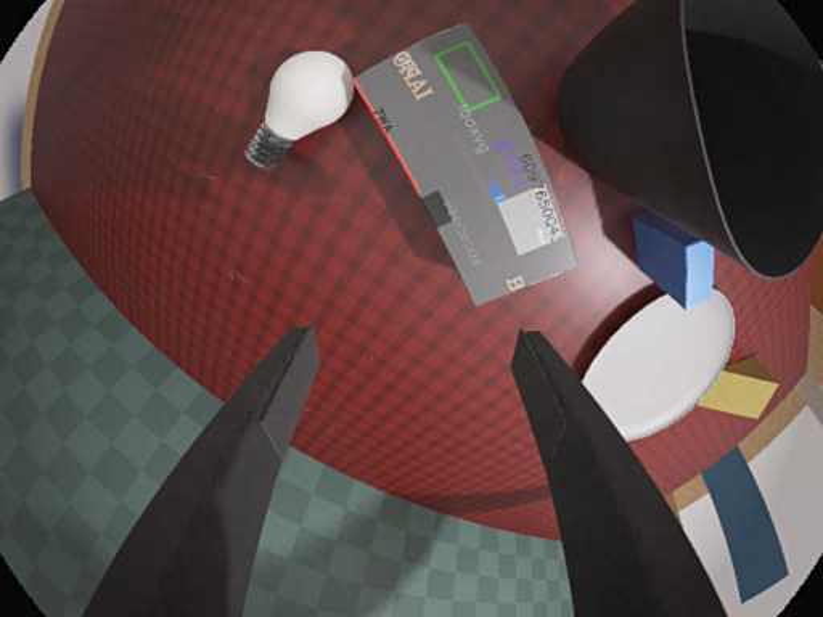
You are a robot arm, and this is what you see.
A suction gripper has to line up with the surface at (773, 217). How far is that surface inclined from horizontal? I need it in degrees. 89°
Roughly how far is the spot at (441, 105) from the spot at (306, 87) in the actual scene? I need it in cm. 7.0 cm
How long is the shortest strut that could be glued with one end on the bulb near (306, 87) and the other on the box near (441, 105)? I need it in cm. 0.6 cm
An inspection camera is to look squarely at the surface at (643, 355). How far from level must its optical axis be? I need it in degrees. 90°
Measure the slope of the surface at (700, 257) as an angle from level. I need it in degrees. 0°
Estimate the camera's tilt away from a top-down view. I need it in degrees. 31°
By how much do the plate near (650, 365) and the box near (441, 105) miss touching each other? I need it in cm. 9.0 cm
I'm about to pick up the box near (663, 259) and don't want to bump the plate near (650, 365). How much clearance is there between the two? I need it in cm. 2.3 cm
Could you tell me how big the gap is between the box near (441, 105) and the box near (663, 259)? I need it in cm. 6.6 cm
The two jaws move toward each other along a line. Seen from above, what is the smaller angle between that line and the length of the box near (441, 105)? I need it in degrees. 61°
